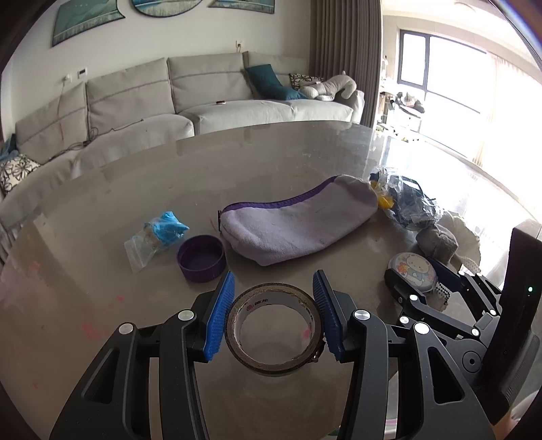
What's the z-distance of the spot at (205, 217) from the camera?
Looks like 9.7 inches.
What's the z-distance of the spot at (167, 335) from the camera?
Looks like 2.4 inches.
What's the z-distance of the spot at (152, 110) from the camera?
Looks like 48.1 inches.
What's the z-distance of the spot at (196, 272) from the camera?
Looks like 6.5 inches.
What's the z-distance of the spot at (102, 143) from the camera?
Looks like 30.6 inches.
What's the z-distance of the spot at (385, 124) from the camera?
Looks like 115.1 inches.
